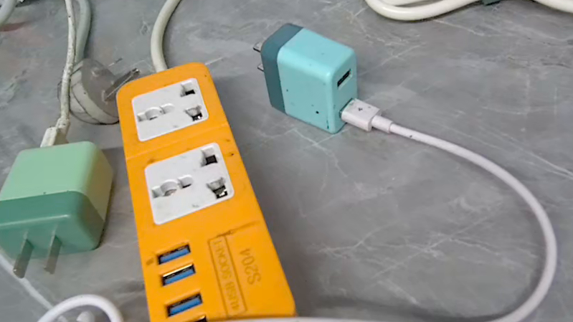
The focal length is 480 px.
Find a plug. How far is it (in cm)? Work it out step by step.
Position in the image: (49, 211)
Edges: (42, 147), (58, 254)
Size in the image = √((58 − 42)² + (254 − 147)²) = 108 px
Actual size ≈ 5.0 cm
Distance = focal length × actual size ÷ size in the image = 480 × 5.0 ÷ 108 = 22.2 cm
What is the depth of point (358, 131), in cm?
26.3
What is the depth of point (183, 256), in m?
0.185
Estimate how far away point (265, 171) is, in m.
0.250
